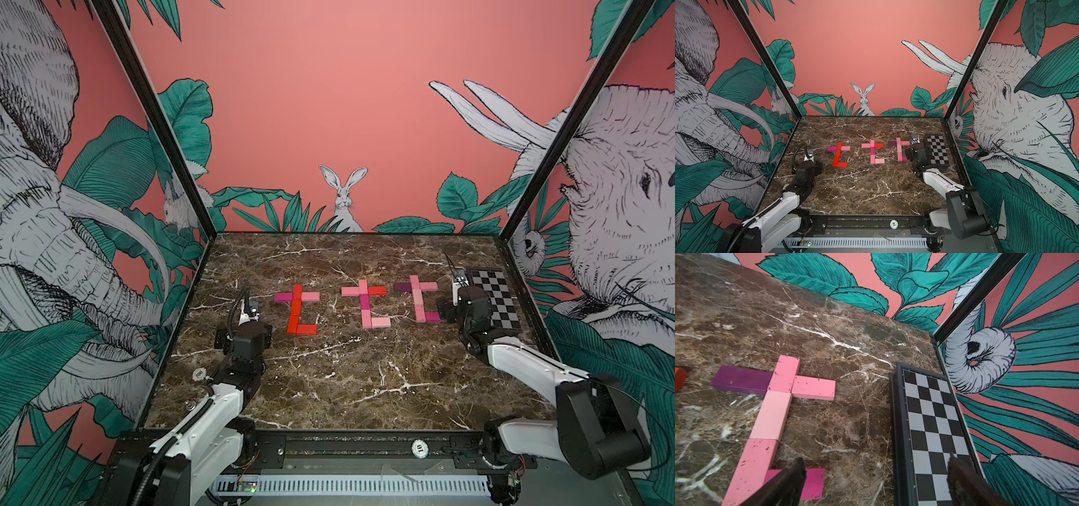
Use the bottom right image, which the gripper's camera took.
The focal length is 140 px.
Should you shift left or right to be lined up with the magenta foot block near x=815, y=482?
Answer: Left
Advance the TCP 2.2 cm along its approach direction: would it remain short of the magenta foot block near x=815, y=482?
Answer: Yes
